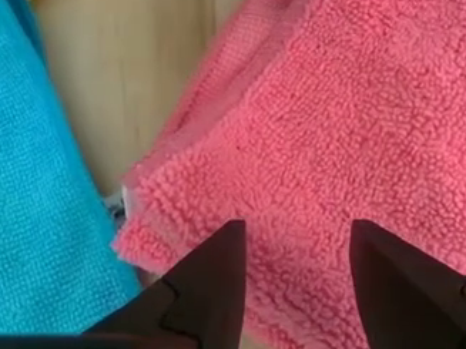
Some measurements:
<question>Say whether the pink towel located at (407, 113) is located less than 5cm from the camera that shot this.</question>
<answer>No</answer>
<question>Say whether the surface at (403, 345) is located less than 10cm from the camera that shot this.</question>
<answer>Yes</answer>
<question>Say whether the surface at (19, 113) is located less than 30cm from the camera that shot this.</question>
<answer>Yes</answer>
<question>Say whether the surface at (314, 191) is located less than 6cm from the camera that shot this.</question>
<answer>No</answer>
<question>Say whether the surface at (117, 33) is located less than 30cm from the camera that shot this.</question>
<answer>Yes</answer>
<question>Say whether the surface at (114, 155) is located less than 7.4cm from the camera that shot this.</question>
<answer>No</answer>
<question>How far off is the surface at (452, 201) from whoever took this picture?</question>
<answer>12.3cm</answer>
